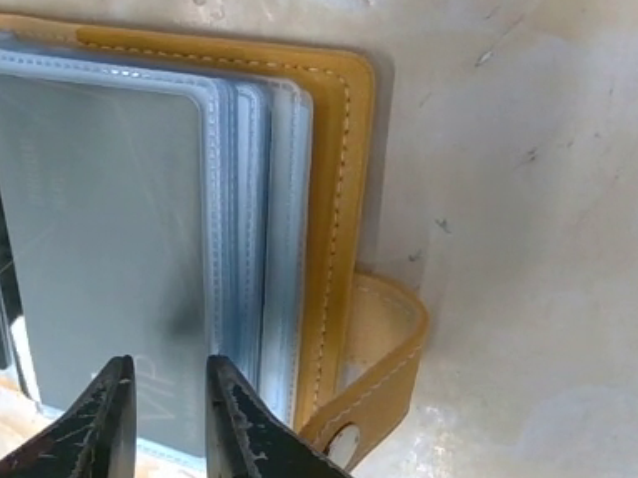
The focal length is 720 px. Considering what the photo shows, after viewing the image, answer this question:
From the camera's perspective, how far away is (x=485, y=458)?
0.497 ft

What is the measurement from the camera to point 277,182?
5.15 inches

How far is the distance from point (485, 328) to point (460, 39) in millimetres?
53

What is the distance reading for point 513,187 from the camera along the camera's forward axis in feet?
0.413

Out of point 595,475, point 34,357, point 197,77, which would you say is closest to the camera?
point 197,77

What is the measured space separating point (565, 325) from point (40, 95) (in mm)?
105

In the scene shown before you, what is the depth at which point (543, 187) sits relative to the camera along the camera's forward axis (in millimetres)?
124

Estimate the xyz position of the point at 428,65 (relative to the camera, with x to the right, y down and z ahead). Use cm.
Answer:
(1.7, -2.8, 12.2)

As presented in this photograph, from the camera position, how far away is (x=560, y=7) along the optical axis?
0.112 metres

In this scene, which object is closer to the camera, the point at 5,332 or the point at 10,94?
the point at 10,94

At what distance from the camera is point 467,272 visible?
135mm

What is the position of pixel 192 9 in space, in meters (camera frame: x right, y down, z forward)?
(-0.023, -0.042, 0.131)

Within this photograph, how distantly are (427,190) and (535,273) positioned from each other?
23 millimetres

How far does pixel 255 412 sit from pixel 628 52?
7.5cm

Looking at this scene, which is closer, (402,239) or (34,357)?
(402,239)

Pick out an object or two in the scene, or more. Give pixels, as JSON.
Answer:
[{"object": "snap strap", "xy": [373, 365]}]

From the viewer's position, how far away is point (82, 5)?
0.452 ft

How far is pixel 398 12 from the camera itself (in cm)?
12.0
